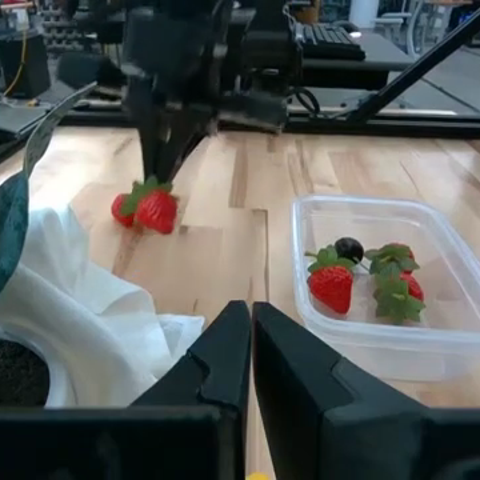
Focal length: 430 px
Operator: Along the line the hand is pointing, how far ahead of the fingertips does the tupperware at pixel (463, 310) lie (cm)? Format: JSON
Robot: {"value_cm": 17.2}
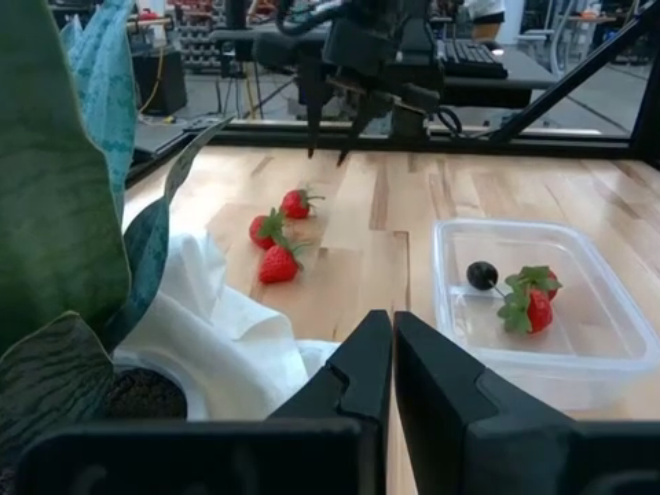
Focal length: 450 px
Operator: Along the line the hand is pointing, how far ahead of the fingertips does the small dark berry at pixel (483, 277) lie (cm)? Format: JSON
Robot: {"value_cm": 26.0}
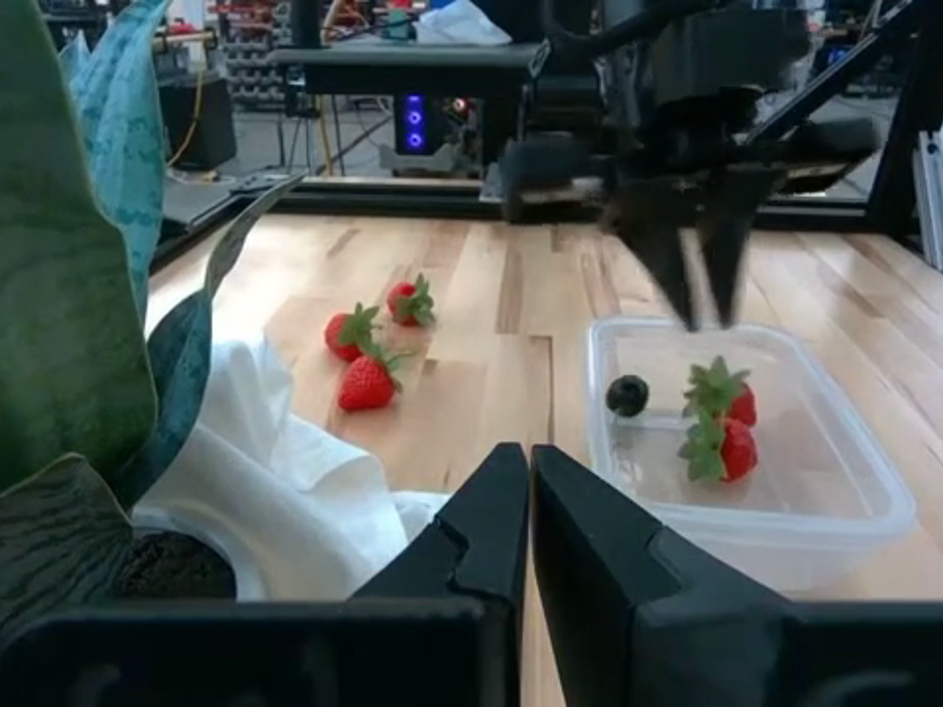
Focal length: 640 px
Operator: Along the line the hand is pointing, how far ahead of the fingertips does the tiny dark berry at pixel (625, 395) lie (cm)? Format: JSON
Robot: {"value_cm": 26.5}
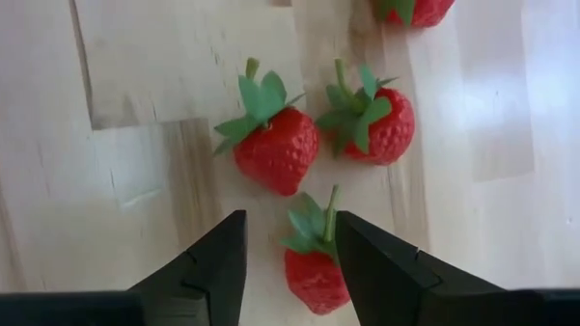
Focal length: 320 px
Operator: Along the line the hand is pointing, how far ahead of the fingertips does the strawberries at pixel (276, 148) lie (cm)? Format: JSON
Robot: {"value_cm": 0.9}
